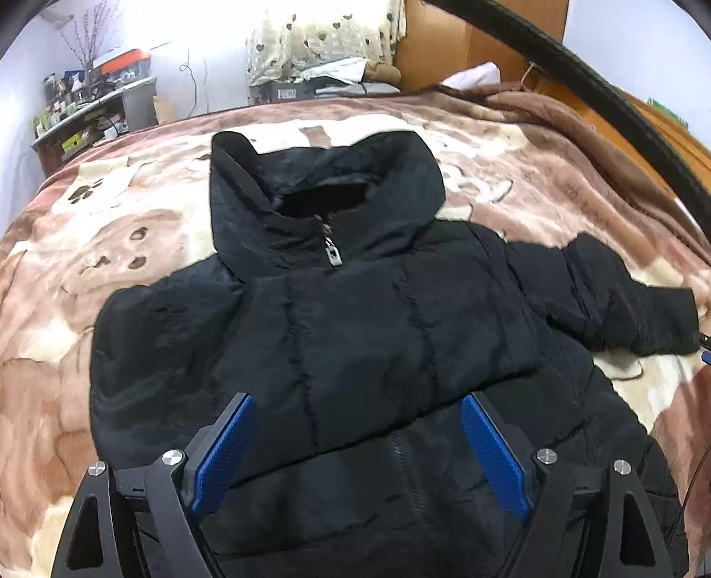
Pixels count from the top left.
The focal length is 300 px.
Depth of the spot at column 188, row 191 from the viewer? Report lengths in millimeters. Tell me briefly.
Depth: 466 mm.
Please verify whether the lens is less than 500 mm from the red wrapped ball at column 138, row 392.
I don't see any red wrapped ball in this image.
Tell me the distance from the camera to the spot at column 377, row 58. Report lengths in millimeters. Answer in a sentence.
That's 1330 mm.
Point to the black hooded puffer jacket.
column 355, row 324
